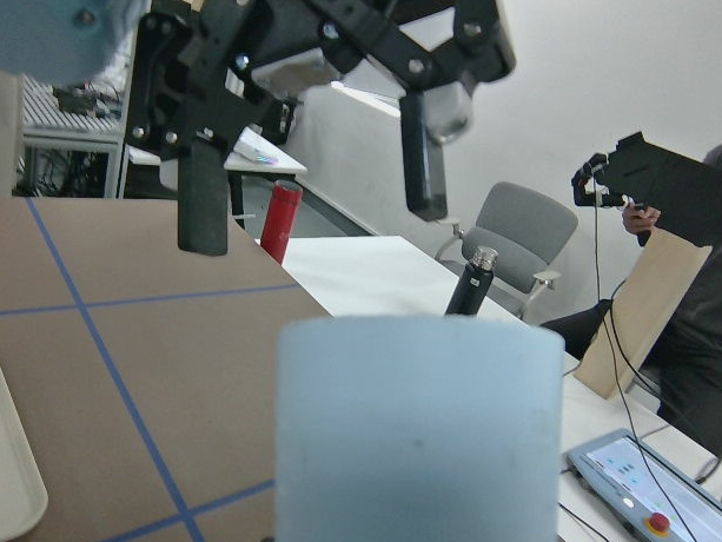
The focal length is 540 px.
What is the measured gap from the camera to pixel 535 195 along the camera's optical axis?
2.543 m

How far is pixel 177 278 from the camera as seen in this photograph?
97.0 cm

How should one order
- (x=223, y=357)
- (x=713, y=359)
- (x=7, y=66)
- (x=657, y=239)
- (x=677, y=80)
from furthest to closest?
(x=677, y=80) → (x=713, y=359) → (x=657, y=239) → (x=223, y=357) → (x=7, y=66)

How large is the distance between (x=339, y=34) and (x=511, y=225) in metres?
2.498

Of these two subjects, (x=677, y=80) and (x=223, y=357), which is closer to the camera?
(x=223, y=357)

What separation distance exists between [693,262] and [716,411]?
0.472 metres

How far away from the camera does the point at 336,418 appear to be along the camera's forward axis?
0.346ft

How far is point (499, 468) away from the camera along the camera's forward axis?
104 millimetres

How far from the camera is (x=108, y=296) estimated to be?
0.861 m

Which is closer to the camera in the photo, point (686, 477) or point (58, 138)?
point (686, 477)

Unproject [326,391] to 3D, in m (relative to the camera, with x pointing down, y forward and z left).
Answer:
(0.024, 0.107, 0.007)

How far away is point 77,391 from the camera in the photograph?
66.7 centimetres

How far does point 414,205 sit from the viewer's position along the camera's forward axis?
0.216 meters

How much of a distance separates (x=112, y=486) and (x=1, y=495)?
9.8 centimetres

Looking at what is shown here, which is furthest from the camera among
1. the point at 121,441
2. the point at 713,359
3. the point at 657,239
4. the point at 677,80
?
the point at 677,80

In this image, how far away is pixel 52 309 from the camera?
0.791 m

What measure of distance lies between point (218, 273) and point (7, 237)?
0.356 metres

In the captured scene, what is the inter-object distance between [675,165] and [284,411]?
4.049 feet

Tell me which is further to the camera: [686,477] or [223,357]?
[686,477]

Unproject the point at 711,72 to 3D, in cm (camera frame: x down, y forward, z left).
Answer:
(-79.0, 215.4, -139.6)

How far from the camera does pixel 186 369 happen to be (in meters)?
0.764

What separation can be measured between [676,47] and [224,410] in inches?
94.32

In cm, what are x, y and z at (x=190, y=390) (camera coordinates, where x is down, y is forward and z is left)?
(15.9, 72.7, 22.8)
